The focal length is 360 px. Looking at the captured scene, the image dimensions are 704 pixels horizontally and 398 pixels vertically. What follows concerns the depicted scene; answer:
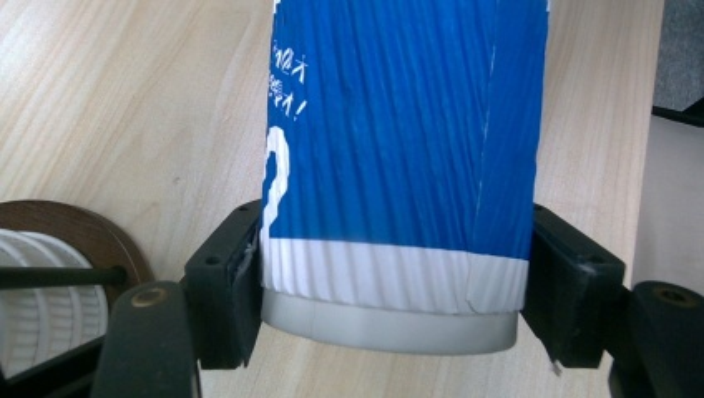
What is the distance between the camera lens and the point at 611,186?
0.190 meters

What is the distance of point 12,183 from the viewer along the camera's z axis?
170 mm

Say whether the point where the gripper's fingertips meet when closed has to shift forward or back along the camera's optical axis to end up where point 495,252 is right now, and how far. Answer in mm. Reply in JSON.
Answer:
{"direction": "back", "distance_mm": 56}

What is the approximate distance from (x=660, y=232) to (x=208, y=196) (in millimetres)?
317

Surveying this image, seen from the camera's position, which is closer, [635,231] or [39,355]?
[39,355]

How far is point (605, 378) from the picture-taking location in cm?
17.1

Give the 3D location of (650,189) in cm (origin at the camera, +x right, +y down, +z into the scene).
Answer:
(22.8, -0.7, 27.4)

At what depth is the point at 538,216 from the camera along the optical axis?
7.9cm

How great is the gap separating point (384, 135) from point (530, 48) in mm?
31

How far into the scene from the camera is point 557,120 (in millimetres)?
198

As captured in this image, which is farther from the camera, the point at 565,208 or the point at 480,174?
the point at 565,208

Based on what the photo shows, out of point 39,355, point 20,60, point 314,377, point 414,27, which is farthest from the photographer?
point 20,60

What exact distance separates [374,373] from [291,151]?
13.8 centimetres

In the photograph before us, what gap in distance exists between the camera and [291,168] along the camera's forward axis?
6.0 cm

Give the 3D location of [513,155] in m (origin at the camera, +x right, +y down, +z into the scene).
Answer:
(0.026, -0.007, 0.059)

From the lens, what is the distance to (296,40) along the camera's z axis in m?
0.061

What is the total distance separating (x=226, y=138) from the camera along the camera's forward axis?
18.3 centimetres

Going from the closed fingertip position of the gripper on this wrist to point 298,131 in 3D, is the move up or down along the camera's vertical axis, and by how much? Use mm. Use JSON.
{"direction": "up", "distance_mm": 19}

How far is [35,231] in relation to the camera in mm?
155

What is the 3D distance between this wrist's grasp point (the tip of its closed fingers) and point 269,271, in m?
0.056

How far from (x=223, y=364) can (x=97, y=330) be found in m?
0.109

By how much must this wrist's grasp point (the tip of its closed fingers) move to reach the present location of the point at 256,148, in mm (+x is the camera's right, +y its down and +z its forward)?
(-58, -33, 70)

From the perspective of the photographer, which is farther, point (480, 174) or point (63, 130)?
point (63, 130)

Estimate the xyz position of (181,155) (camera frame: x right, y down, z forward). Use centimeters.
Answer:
(-8.5, -2.2, 17.9)

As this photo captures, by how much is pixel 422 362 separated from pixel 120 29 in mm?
230

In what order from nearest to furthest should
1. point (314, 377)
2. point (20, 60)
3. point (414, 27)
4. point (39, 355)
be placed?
1. point (414, 27)
2. point (39, 355)
3. point (314, 377)
4. point (20, 60)

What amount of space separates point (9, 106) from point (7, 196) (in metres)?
0.046
